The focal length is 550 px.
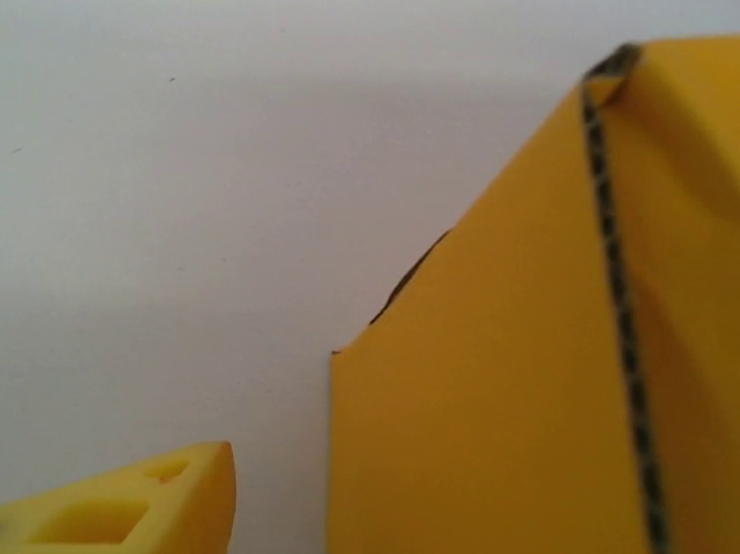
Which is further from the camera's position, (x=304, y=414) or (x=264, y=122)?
(x=264, y=122)

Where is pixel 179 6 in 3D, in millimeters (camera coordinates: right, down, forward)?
(-58, -83, 164)

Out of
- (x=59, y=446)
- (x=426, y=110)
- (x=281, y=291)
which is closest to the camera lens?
(x=59, y=446)

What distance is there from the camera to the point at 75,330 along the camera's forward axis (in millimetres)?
120

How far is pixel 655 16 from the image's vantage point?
21.9 cm

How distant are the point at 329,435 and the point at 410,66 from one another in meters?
0.118

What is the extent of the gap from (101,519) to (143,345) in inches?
2.11

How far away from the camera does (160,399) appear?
0.391 feet

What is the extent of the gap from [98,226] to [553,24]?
17.2cm

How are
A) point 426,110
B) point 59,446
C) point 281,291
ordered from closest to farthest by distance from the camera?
point 59,446
point 281,291
point 426,110

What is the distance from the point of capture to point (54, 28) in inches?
5.91

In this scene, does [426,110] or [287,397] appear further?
[426,110]

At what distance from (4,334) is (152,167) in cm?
5.3

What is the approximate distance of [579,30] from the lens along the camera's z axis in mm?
204

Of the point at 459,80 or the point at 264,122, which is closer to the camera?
the point at 264,122

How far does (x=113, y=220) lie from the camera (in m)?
0.132

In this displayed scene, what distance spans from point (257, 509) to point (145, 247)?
0.216 ft

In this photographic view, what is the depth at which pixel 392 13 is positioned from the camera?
18.4 centimetres

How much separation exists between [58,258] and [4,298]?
0.55 inches

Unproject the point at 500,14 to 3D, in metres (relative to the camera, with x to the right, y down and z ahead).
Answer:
(0.047, -0.095, 0.197)

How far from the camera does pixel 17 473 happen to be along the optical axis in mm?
107

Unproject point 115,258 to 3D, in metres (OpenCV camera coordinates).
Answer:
(-0.061, -0.004, 0.129)

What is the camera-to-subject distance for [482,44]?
0.618ft
